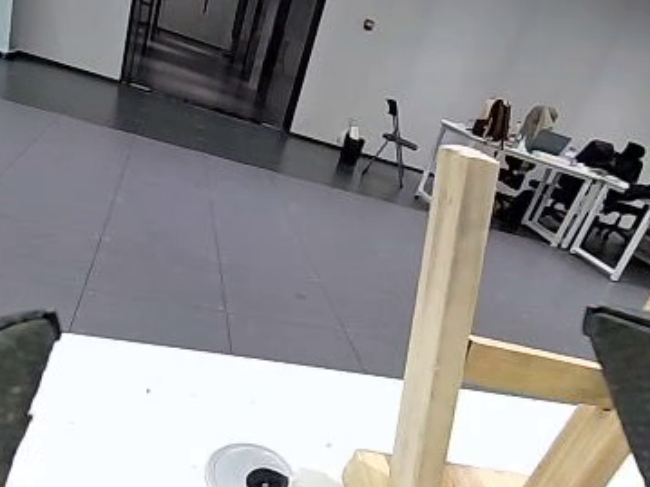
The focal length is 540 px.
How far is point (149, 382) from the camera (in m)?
0.39
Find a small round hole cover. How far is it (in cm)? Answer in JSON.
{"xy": [248, 478], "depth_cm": 33.9}
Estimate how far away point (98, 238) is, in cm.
214.3
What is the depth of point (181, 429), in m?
0.36
